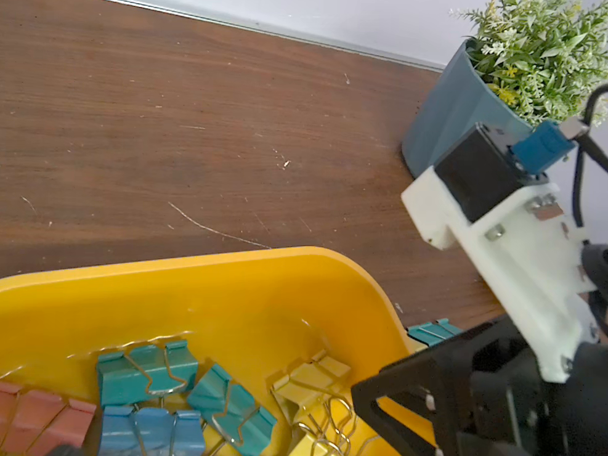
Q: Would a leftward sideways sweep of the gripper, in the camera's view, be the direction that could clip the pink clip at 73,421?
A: Yes.
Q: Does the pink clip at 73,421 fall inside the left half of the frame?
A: Yes.
